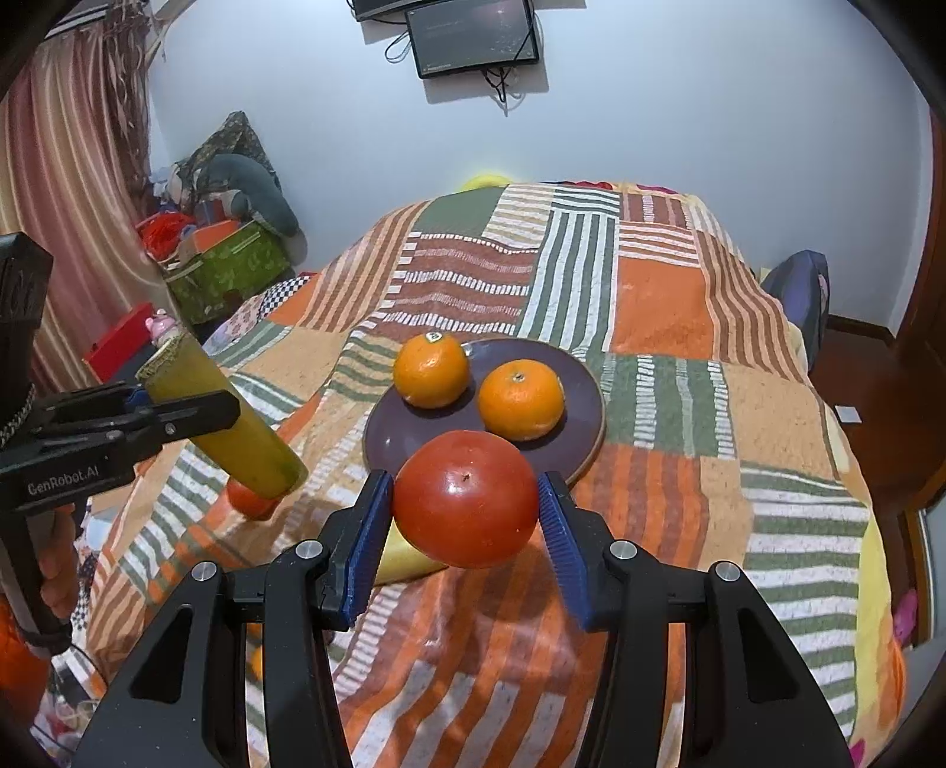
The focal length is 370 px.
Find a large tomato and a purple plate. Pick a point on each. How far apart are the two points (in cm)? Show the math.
Large tomato: at (467, 491), depth ≈ 10.2 cm
Purple plate: at (395, 430), depth ≈ 30.8 cm
Offset in the image plane ≈ 5.8 cm
Depth offset = 30.8 − 10.2 = 20.6 cm
Distance = √(offset in the image plane² + depth offset²) = √(5.8² + 20.6²) = 21.4 cm
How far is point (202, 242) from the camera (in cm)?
106.3
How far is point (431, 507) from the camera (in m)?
0.103
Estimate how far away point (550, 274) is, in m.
0.428
